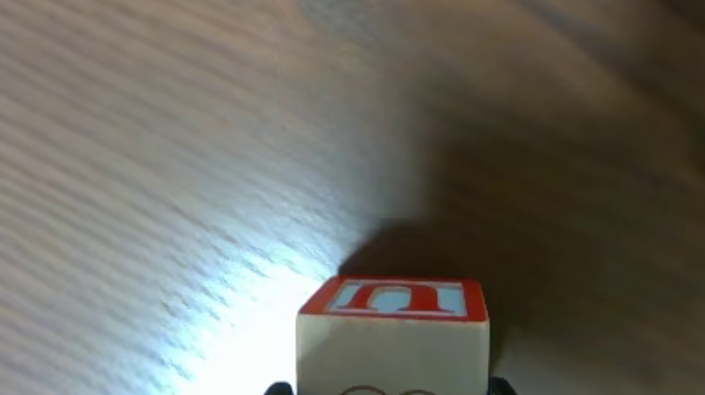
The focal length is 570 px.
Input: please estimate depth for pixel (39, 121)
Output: Roughly 125 mm
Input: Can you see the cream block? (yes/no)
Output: Yes
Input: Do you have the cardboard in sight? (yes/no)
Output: No
